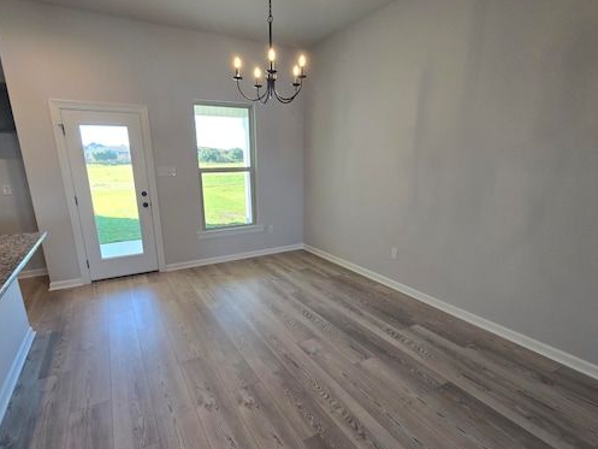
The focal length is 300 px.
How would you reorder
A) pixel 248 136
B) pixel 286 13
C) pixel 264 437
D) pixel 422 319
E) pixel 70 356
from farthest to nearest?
pixel 248 136 → pixel 286 13 → pixel 422 319 → pixel 70 356 → pixel 264 437

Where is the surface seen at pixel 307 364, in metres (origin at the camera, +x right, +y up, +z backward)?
(0.06, -1.01, -2.12)

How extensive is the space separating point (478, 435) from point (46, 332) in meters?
3.23

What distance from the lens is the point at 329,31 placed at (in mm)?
3945

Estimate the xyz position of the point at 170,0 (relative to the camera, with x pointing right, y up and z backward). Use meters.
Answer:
(-1.26, 2.16, -3.05)

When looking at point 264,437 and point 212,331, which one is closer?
point 264,437

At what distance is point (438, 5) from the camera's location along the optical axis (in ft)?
9.31

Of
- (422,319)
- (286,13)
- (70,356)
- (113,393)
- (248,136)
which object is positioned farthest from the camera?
(248,136)

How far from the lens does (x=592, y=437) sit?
5.23ft

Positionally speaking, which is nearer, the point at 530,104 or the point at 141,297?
the point at 530,104

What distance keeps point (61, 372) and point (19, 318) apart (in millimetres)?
592

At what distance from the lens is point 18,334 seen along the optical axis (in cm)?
208

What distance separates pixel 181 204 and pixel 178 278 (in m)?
0.98

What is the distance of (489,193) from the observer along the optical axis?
259 centimetres

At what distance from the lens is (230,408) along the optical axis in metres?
1.70

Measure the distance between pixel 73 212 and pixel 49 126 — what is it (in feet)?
3.02

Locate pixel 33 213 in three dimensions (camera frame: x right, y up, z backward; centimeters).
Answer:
(-332, 12, -363)

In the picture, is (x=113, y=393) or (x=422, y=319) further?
(x=422, y=319)

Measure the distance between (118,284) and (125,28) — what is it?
289 cm

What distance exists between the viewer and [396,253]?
3445 mm

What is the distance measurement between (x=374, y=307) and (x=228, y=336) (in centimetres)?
145

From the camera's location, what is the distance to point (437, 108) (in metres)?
2.93

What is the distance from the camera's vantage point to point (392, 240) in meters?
3.48
